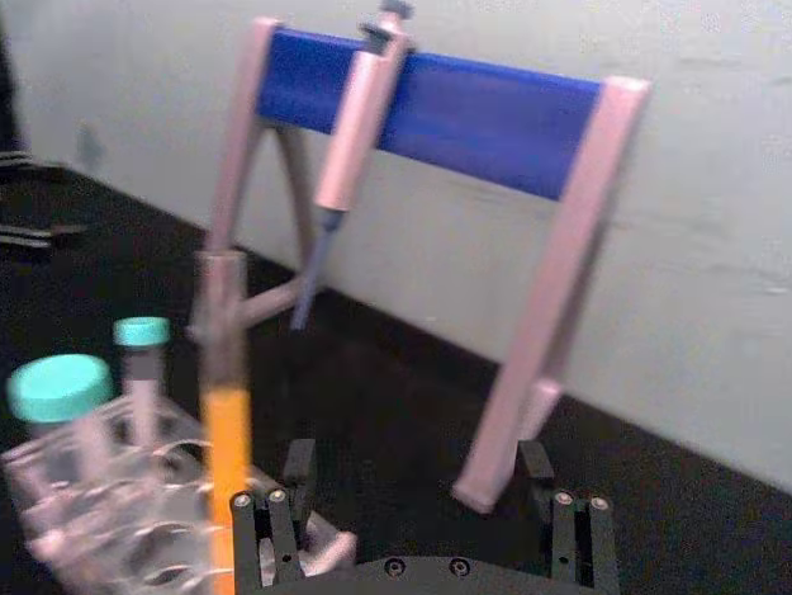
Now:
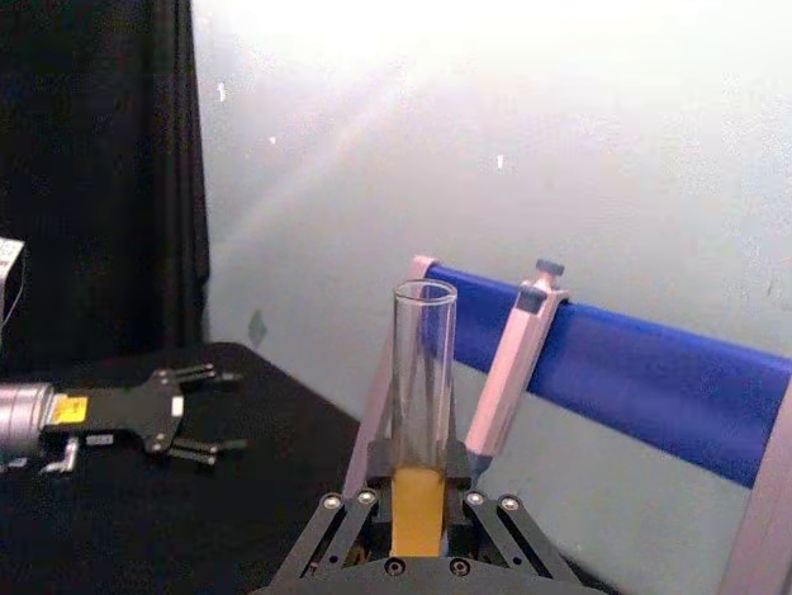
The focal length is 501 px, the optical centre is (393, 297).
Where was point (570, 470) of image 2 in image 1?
[425, 250]
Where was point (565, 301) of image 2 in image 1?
[414, 50]
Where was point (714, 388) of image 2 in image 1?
[544, 120]
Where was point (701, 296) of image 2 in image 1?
[544, 60]
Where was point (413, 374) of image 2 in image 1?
moved
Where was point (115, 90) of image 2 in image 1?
out of view
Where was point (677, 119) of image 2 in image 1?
out of view
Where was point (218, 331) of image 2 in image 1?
[42, 157]
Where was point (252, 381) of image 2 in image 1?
[92, 203]
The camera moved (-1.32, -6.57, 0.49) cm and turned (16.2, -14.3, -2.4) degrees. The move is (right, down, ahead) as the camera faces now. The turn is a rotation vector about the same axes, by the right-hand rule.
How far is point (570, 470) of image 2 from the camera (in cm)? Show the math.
Match in image 1: (425, 250)
Lens distortion: small
Corrected for the turn = (425, 250) rotated by (-16.2, 14.3, 2.4) degrees = (557, 399)
Parallax in y = 399 - 470 = -71 px
Pixels from centre = 399 - 297 = 102 px
Depth = (focal length · move down - pixels from centre · move ahead) / parallax = (501 · (-6.57) - 102 · 0.49) / (-71) = (-3291.57 - 49.98) / (-71) = -3341.55 / (-71) = 47.1 cm
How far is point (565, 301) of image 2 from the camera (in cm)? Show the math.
Match in image 1: (414, 50)
Lens distortion: small
Corrected for the turn = (414, 50) rotated by (-16.2, 14.3, 2.4) degrees = (543, 206)
Parallax in y = 206 - 301 = -95 px
Pixels from centre = 206 - 297 = -91 px
Depth = (focal length · move down - pixels from centre · move ahead) / parallax = (501 · (-6.57) - (-91) · 0.49) / (-95) = (-3291.57 - (-44.59)) / (-95) = -3246.98 / (-95) = 34.2 cm
